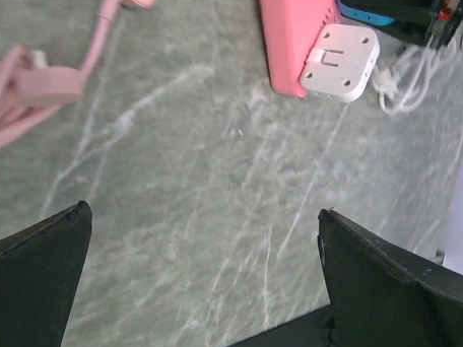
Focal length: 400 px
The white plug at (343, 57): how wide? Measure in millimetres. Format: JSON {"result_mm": 58}
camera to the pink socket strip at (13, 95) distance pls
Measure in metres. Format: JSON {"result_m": 0.225}
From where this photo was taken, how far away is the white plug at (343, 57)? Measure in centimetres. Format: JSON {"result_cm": 34.2}
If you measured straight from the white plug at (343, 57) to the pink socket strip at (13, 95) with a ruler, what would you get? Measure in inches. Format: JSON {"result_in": 10.2}
